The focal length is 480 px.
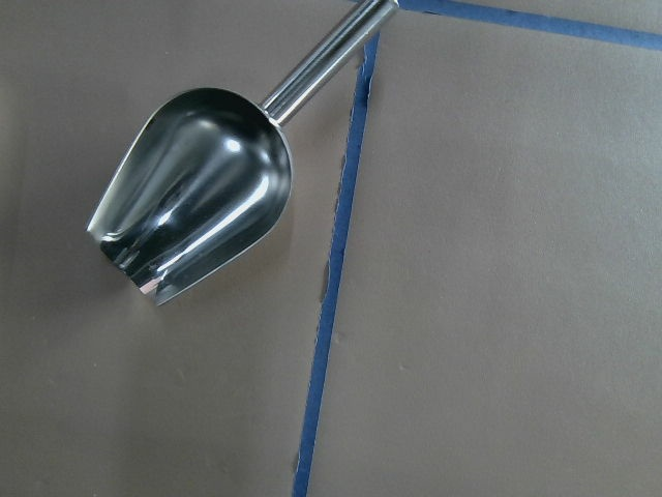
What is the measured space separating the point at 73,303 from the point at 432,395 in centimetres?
25.6

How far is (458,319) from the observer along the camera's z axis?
12.91 inches

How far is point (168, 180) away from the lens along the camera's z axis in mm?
296

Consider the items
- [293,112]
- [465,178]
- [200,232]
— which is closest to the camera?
[293,112]

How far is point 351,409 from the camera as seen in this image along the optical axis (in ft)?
1.092

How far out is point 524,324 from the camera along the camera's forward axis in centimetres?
32.8

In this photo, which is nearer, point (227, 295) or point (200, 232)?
point (200, 232)

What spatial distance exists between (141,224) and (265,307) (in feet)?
0.318

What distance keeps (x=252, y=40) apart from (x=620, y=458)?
0.381m

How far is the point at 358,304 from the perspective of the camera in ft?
1.076

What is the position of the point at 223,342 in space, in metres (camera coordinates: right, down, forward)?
(-0.075, 0.066, 0.331)

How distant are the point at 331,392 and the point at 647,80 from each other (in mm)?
298

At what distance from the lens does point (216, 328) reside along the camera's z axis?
1.083ft

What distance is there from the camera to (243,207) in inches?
11.72

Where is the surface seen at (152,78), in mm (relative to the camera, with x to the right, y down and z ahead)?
(-120, -113, 319)

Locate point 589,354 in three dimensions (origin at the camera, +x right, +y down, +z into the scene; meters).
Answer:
(0.177, 0.074, 0.329)

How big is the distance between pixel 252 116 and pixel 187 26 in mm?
93

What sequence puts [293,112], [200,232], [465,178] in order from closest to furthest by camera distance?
[293,112] < [200,232] < [465,178]

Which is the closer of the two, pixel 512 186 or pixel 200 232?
pixel 200 232

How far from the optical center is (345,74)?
0.316 metres

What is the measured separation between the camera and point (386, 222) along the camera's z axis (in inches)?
12.75

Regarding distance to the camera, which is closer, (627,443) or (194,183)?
(194,183)

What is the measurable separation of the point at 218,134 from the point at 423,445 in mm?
250
